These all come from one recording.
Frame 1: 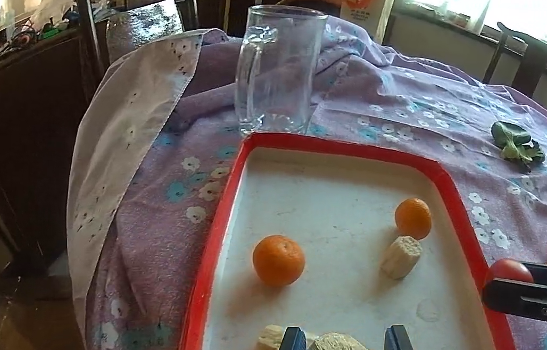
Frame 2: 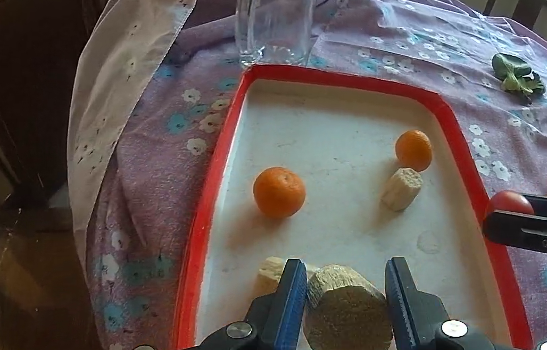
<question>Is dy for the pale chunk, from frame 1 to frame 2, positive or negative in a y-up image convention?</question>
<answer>positive</answer>
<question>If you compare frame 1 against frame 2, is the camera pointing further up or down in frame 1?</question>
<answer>up</answer>
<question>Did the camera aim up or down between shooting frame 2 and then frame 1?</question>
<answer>up</answer>
